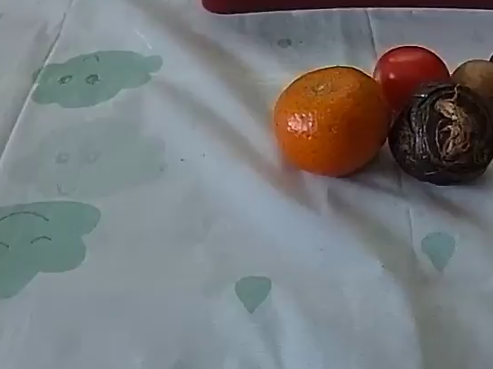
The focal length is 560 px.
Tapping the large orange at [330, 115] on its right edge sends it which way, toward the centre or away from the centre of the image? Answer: Toward the centre
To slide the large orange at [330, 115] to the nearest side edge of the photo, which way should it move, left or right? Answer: Right
